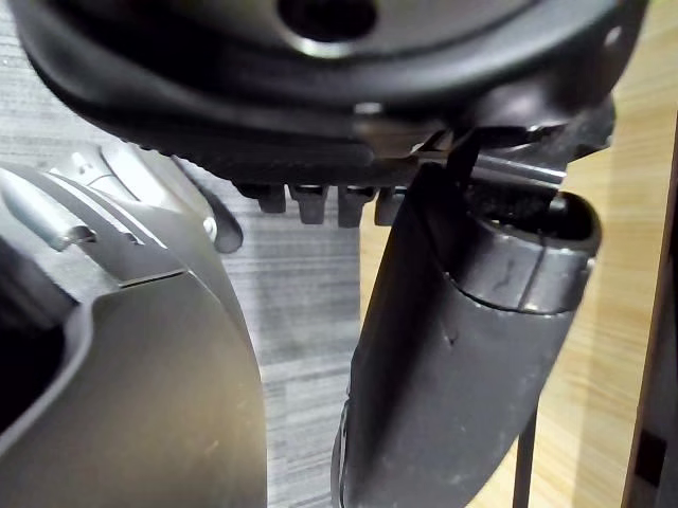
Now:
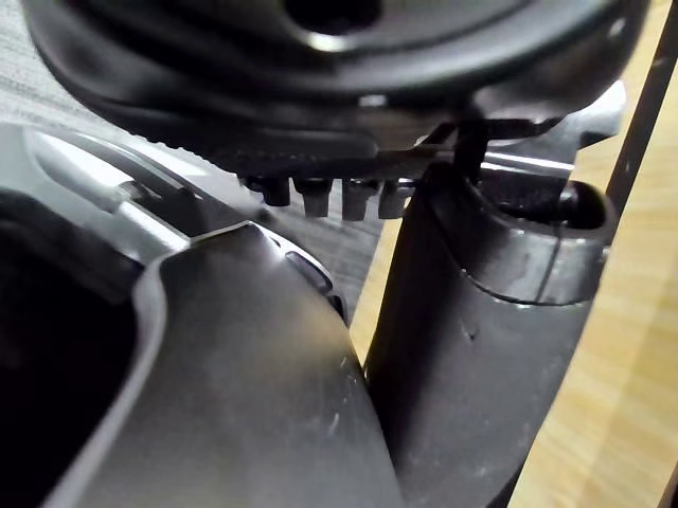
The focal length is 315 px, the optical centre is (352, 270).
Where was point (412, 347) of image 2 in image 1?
on the gripper
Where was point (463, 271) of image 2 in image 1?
moved
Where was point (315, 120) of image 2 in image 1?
on the gripper
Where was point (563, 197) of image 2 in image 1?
moved
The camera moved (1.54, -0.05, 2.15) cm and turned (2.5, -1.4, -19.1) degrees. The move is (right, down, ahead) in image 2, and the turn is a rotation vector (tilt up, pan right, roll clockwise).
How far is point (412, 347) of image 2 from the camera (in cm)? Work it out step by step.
In image 1: it moves with the camera, so can't triangulate
Estimated depth ≈ 6.1 cm
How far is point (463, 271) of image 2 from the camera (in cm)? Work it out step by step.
In image 1: it moved, so can't triangulate
Estimated depth ≈ 5.1 cm
